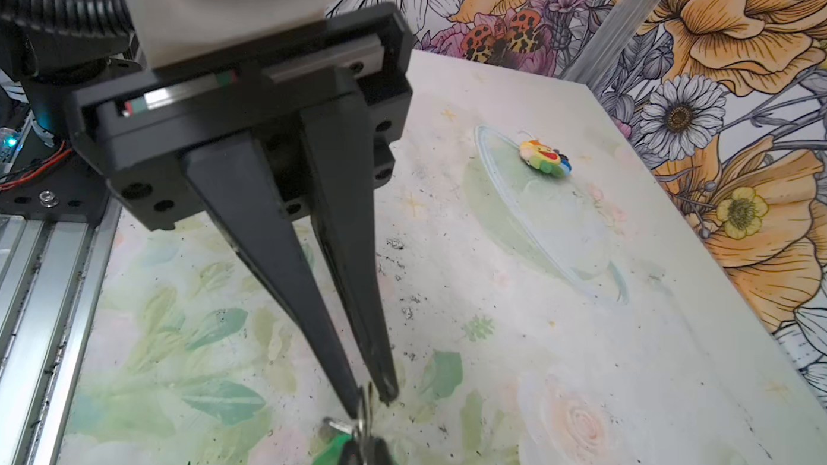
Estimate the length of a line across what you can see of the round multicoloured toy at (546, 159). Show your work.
Physical size ~ 7.2 cm
Edge pixels: (519, 146), (570, 171)
Size in the image = sqrt((570 - 519)**2 + (171 - 146)**2) = 57 px
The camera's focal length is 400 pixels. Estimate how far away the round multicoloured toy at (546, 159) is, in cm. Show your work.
Depth = focal length * physical size / size in the image = 400 * 7.2 / 57 = 50.5 cm
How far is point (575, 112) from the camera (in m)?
0.667
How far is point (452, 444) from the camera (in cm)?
29.9
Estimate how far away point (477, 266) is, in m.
0.409
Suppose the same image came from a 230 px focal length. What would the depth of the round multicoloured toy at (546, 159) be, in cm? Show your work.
Depth = focal length * physical size / size in the image = 230 * 7.2 / 57 = 29.1 cm
